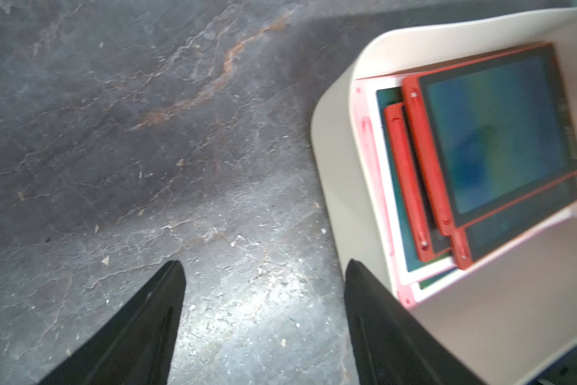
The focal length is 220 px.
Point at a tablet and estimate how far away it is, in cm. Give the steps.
Position in the image: (491, 124)
Endpoints: (475, 59), (518, 234)
Span in the image = sqrt((518 - 475)**2 + (234 - 59)**2) = 180 px
True span ~ 16.6 cm
Distance from the camera = focal length * true span / span in the image = 220 * 16.6 / 180 = 20.3 cm
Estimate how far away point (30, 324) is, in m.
0.152
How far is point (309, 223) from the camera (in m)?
0.209
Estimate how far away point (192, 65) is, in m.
0.200
